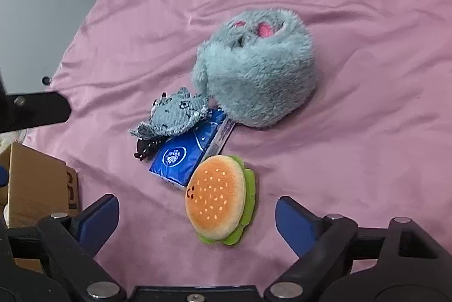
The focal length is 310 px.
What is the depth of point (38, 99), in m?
0.141
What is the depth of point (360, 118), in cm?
19.4
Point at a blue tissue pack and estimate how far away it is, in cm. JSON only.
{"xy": [187, 154], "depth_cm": 24.4}
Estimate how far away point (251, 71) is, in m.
0.201
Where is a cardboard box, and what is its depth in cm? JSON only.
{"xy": [36, 179], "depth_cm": 29.2}
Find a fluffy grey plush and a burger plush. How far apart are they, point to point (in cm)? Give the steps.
Fluffy grey plush: pixel (256, 74), depth ≈ 19.9 cm
Burger plush: pixel (220, 198), depth ≈ 20.0 cm
Difference across the image ≈ 8.4 cm
Depth difference = 20.0 − 19.9 = 0.1 cm
Distance = √(difference across the image² + depth difference²) = √(8.4² + 0.1²) = 8.4 cm
